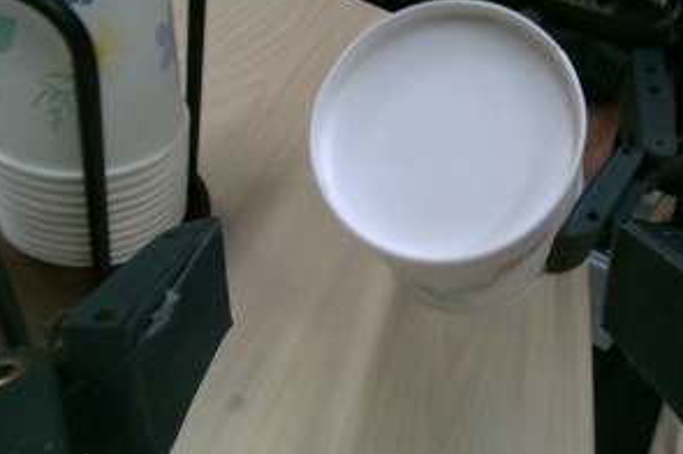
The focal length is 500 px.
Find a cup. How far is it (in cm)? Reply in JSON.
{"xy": [448, 126], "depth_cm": 10.1}
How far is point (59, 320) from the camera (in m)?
0.18
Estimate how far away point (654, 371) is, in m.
0.08
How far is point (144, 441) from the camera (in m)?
0.07
